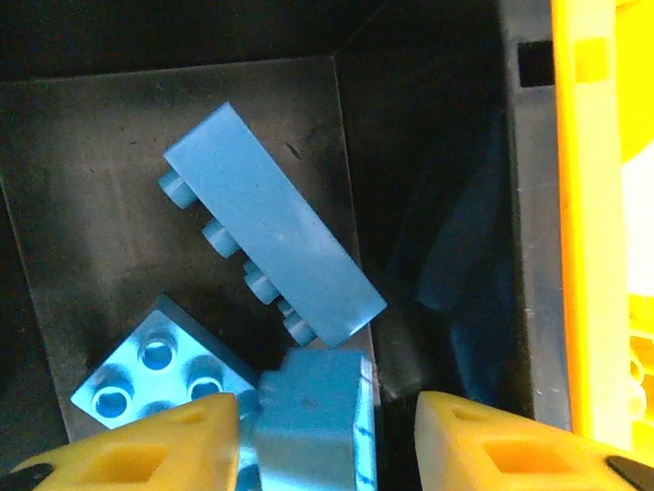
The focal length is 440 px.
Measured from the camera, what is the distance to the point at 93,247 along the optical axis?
0.123 m

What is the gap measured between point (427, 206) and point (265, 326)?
6.6 cm

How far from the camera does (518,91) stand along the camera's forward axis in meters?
0.070

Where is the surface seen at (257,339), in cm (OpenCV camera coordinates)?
(-2.2, 3.0, 13.9)

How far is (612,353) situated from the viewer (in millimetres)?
78

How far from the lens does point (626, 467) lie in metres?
0.061

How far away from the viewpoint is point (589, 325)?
0.076m

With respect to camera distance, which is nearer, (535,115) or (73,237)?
(535,115)

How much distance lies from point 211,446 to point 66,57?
0.313 ft

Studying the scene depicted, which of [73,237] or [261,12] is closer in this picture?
[261,12]

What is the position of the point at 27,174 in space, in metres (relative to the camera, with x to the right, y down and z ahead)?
(-0.080, -0.019, 0.116)

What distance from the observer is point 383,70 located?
0.354 feet

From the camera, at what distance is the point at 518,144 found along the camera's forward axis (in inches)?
2.78

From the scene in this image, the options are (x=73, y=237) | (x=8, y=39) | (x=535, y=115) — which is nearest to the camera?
(x=535, y=115)

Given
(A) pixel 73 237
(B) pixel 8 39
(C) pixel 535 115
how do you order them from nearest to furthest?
1. (C) pixel 535 115
2. (B) pixel 8 39
3. (A) pixel 73 237

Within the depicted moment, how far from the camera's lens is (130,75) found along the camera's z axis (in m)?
0.121

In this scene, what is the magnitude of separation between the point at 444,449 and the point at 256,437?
0.038 meters

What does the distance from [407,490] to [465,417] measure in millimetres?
77

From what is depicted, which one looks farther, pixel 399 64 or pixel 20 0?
pixel 399 64

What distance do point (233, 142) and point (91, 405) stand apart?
0.075 metres

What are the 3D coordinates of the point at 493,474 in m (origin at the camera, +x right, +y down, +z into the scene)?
(0.023, 0.032, 0.060)

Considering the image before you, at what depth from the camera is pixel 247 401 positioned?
0.391ft
